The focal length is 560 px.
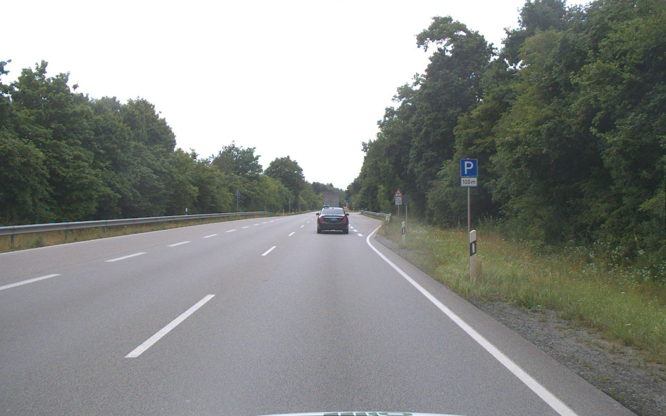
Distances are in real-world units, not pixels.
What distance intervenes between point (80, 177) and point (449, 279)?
25604mm

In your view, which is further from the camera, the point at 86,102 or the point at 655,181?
the point at 86,102

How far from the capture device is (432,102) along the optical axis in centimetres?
4590

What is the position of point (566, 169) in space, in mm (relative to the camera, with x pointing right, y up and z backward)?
(9288, 1389, -22774)

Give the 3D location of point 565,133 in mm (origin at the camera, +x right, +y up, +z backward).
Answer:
(7666, 2282, -18922)

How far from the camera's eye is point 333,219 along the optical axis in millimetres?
30696

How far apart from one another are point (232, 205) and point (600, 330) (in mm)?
69897

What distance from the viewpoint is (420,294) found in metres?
9.88

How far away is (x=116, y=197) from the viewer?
34.4m

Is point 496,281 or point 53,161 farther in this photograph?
point 53,161

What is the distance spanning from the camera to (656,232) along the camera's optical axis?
13982 mm

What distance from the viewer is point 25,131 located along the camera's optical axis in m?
29.4

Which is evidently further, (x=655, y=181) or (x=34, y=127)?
(x=34, y=127)

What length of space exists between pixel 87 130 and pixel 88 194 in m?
5.01

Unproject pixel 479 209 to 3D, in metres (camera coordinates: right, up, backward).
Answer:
(9.03, -0.31, -35.85)

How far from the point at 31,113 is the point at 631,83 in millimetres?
27774

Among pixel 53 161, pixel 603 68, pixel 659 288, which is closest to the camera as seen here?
pixel 659 288

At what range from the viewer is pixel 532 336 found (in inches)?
269

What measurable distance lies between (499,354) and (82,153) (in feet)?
107

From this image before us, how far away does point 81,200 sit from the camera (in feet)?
104

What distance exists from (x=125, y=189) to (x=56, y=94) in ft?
21.8

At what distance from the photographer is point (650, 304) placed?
9655 millimetres

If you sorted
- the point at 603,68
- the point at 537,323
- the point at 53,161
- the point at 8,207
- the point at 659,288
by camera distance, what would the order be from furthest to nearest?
the point at 53,161 → the point at 8,207 → the point at 603,68 → the point at 659,288 → the point at 537,323
